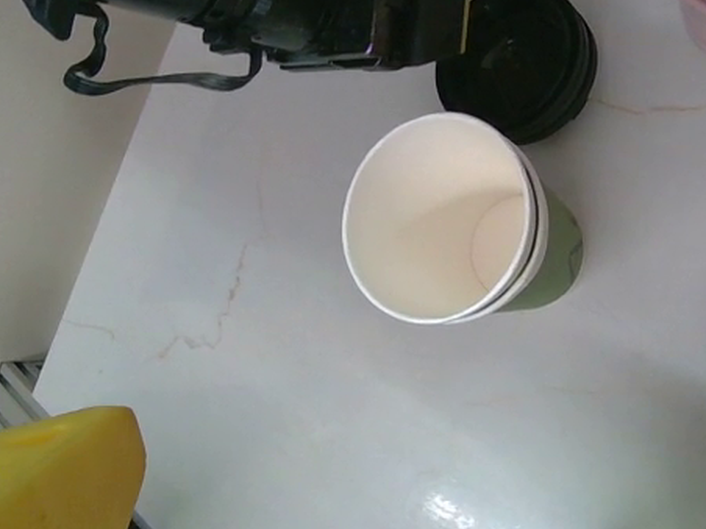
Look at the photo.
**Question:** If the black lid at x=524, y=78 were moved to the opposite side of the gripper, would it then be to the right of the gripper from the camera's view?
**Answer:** No.

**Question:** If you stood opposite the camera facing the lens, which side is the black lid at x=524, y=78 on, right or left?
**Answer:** Left.

